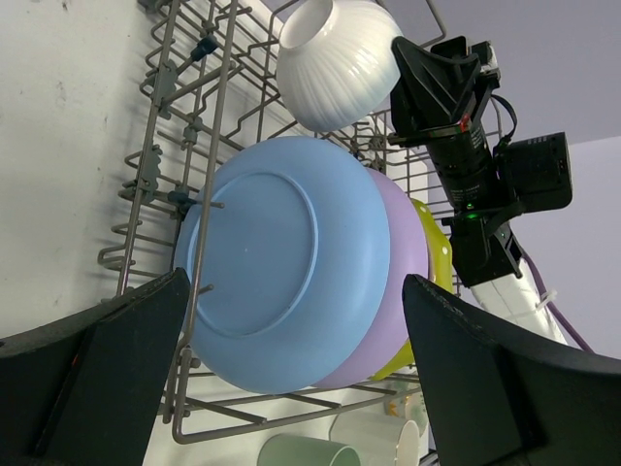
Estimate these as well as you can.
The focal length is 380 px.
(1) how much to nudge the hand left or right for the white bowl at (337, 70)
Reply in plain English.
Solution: The off-center distance of the white bowl at (337, 70) from the gripper centerline is 2.5 centimeters right.
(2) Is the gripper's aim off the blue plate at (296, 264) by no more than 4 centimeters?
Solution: Nope
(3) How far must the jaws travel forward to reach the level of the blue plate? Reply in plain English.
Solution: Measured along the approach axis, the fingertips are short of the blue plate by 5.8 centimeters.
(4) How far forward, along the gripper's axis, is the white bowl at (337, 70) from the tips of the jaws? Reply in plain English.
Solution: Depth-wise, along the approach, the white bowl at (337, 70) lies in front of the fingers by 20.3 centimeters.
